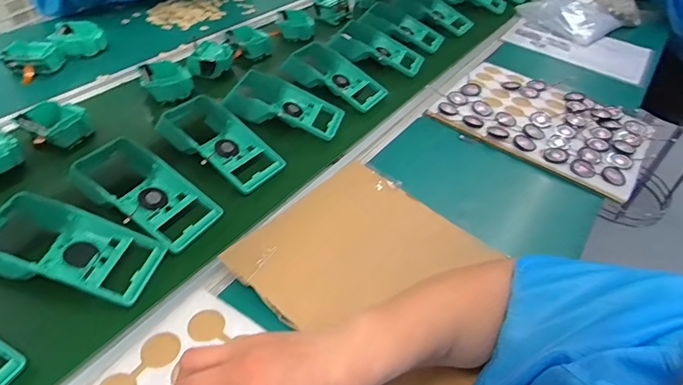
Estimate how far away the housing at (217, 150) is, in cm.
62.1
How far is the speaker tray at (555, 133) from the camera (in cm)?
74.1
